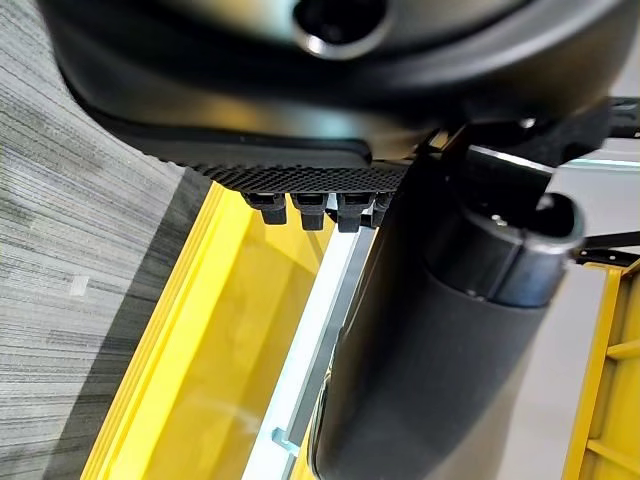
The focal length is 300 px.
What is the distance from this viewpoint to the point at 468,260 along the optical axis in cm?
5.4

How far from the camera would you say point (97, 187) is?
0.567 metres

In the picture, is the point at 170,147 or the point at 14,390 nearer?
the point at 170,147

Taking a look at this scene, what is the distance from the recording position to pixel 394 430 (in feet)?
0.254

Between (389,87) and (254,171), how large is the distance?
0.049 meters

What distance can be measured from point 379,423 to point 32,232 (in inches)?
26.71

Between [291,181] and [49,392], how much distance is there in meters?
0.783

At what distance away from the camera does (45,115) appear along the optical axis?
479 millimetres

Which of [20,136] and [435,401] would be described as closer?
[435,401]

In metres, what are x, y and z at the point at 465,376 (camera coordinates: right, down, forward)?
(0.028, 0.027, 0.065)

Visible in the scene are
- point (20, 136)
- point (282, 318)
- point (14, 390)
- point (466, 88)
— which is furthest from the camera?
point (282, 318)

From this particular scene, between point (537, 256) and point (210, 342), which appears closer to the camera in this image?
point (537, 256)

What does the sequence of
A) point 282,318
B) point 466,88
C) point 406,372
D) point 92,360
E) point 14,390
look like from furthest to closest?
1. point 282,318
2. point 92,360
3. point 14,390
4. point 406,372
5. point 466,88

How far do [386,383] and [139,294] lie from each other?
762 millimetres

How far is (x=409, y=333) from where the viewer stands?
2.55 inches

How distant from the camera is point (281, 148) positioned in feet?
0.203

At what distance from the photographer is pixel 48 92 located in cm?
47.5

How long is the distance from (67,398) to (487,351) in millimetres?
839

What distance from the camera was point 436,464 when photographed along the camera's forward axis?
81 mm

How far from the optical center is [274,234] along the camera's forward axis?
28.66 inches

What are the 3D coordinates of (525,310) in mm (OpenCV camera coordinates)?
(35, 11, 56)

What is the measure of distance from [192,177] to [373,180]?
0.735 m

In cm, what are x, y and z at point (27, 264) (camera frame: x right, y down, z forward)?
(-52.3, 2.0, 50.8)
